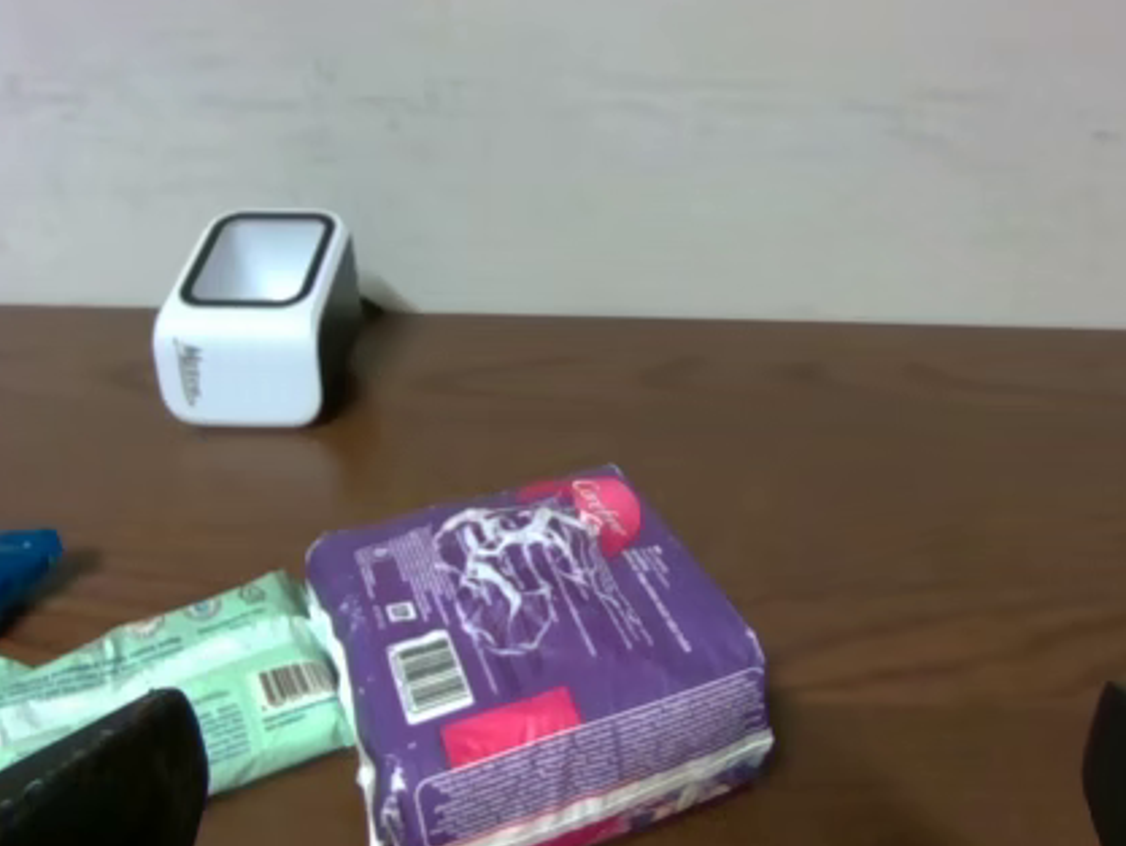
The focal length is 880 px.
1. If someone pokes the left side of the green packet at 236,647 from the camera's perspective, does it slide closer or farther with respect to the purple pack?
closer
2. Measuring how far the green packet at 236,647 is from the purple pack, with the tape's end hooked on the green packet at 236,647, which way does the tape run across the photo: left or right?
right
